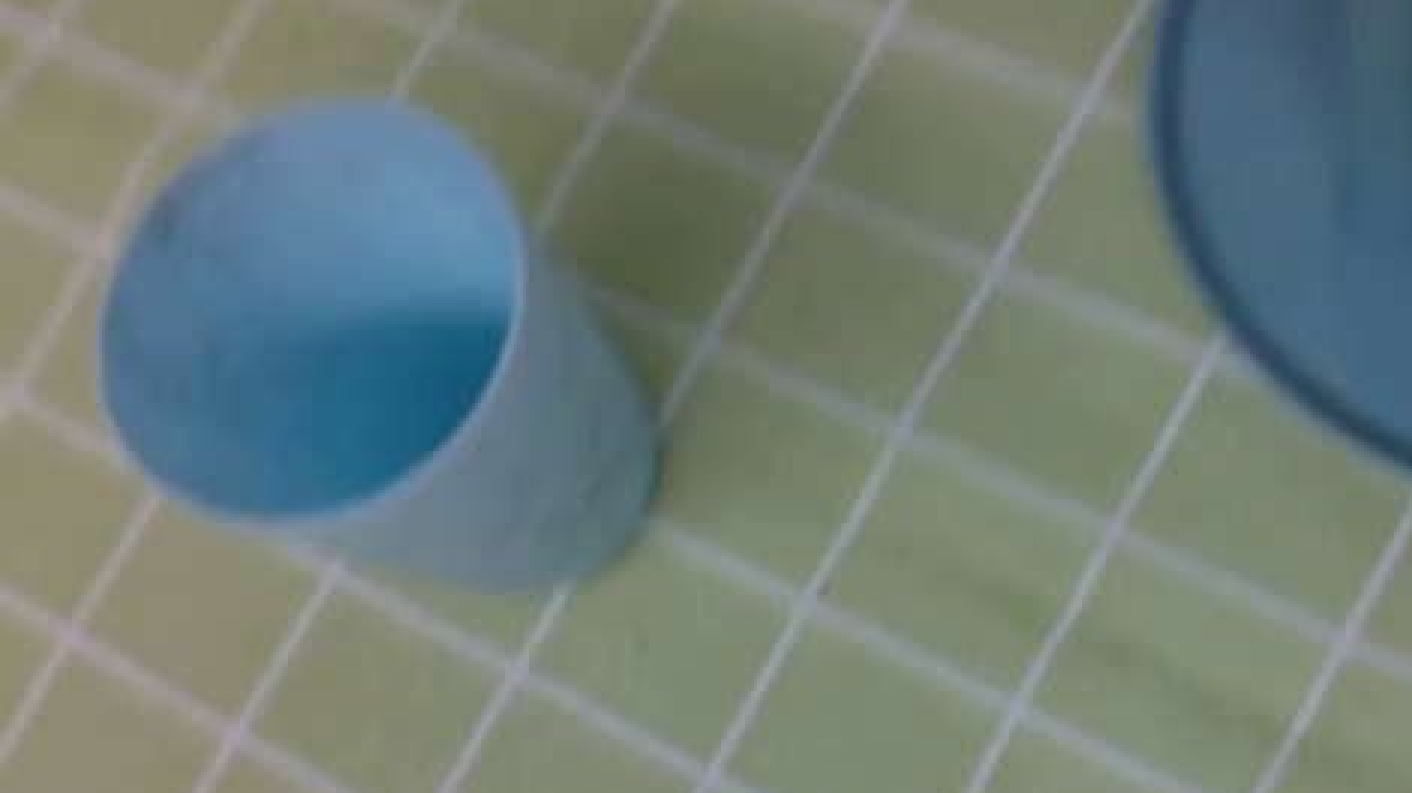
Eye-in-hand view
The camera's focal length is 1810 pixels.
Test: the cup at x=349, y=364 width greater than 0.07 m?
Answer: Yes.
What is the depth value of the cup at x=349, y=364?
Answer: The camera is separated from the cup at x=349, y=364 by 35.6 cm.
